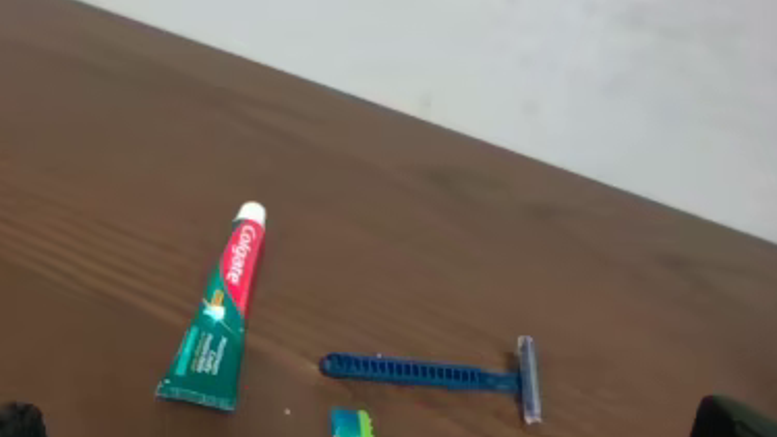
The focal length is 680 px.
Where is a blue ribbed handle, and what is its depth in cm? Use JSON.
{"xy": [405, 371], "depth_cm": 34.0}
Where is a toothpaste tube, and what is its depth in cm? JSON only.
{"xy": [197, 382], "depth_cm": 29.6}
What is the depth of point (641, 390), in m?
0.384
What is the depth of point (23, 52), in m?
0.540
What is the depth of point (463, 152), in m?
0.590
